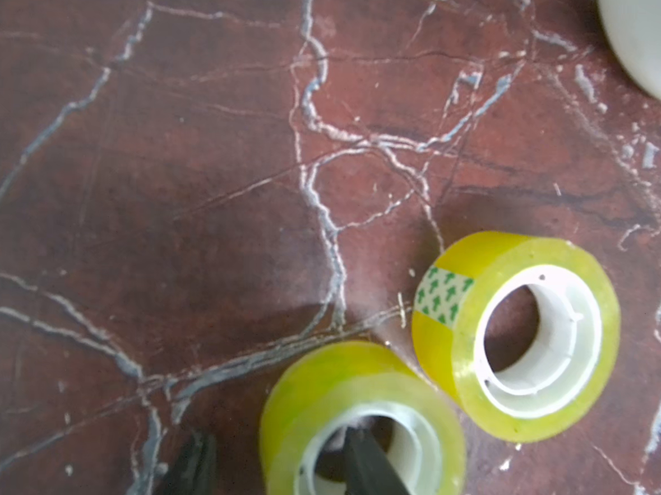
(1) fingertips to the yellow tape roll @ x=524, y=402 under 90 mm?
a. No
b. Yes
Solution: b
